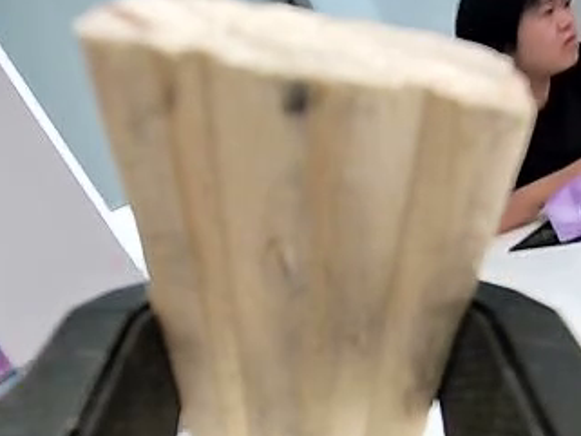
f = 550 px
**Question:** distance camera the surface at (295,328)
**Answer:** 2.8 inches.

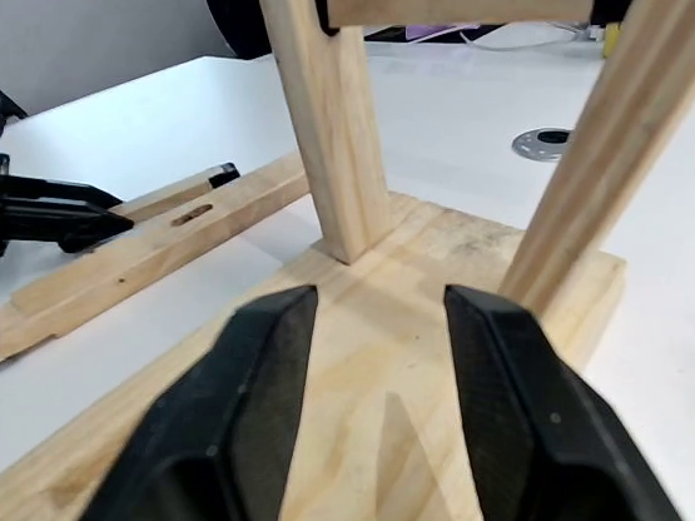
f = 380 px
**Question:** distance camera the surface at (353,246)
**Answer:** 7.4 inches.

